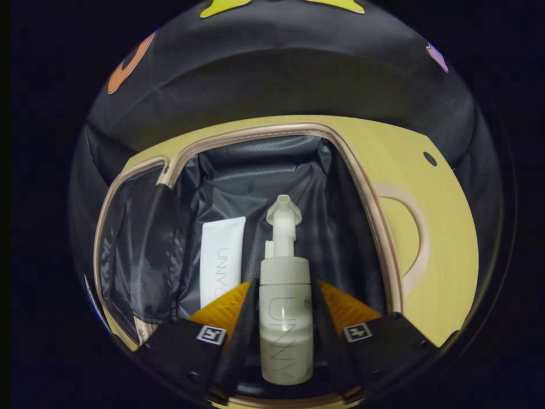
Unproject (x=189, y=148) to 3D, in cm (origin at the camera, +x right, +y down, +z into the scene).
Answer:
(-14.3, -11.3, 28.9)

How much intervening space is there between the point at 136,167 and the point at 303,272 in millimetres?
414

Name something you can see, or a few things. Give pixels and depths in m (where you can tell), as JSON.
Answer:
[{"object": "white pump bottle", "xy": [286, 335], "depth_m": 0.087}, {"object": "table", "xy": [448, 239]}, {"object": "suitcase", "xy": [368, 192]}, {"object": "white tube", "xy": [223, 258]}]

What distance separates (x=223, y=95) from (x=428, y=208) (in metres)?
0.551

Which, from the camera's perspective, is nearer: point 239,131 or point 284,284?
point 284,284

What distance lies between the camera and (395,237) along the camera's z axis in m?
0.224

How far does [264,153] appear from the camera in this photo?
11.61 inches

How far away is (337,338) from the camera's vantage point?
0.193 ft

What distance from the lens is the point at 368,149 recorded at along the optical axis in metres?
0.343

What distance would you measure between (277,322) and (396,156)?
41.4 cm

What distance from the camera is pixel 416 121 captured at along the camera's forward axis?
1.518 feet

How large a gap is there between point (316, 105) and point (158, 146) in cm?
44.8

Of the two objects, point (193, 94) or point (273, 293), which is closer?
point (273, 293)

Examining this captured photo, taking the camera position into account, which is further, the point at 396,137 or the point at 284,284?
the point at 396,137

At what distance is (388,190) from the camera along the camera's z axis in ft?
0.901

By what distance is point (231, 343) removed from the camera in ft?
0.194

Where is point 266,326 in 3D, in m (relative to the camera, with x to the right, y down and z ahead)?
(-0.005, 0.088, 0.095)

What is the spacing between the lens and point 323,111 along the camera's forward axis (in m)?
0.483
